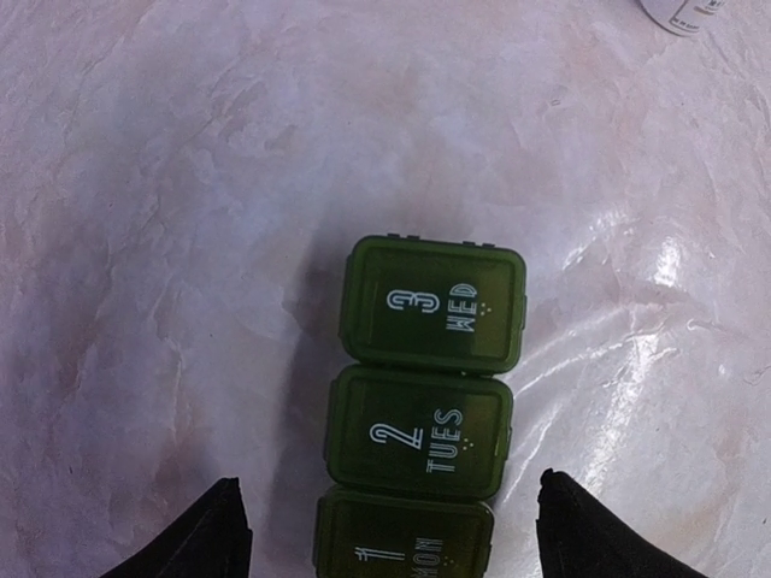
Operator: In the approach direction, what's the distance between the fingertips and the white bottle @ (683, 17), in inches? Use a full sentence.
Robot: Projected onto the approach axis, the distance from the fingertips to the white bottle @ (683, 17) comes to 3.7 in.
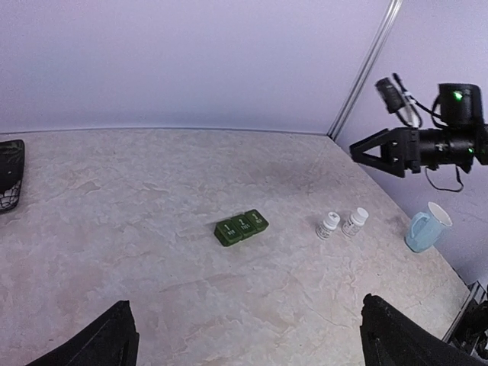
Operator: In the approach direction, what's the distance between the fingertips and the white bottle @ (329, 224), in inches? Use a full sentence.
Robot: Projected onto the approach axis, the distance from the fingertips to the white bottle @ (329, 224) comes to 13.2 in.
